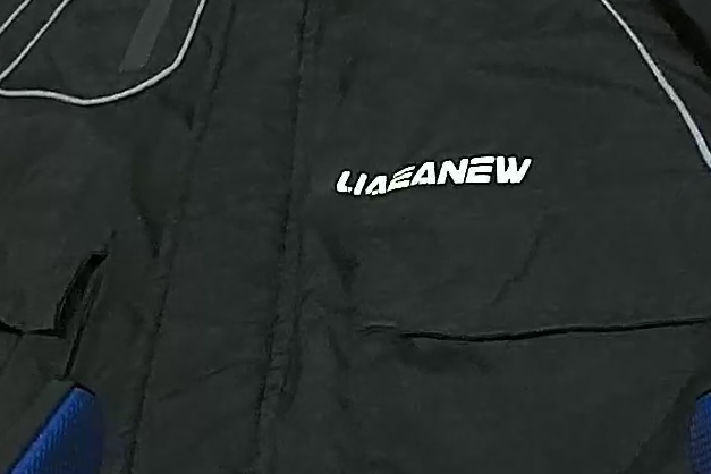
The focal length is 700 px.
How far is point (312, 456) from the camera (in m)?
0.184
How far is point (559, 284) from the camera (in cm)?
22.0
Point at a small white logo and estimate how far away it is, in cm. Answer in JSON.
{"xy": [482, 167], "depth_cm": 25.6}
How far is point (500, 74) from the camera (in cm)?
29.3
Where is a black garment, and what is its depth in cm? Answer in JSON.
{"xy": [400, 162], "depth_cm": 26.2}
